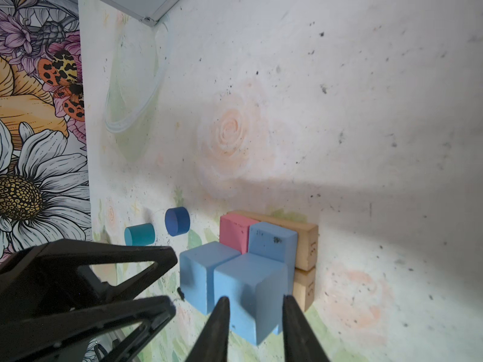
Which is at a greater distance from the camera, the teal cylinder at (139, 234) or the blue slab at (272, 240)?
The teal cylinder.
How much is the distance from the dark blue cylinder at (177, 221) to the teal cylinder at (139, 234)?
Roughly 9.9 centimeters.
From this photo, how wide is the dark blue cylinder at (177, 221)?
Roughly 3.1 centimeters.
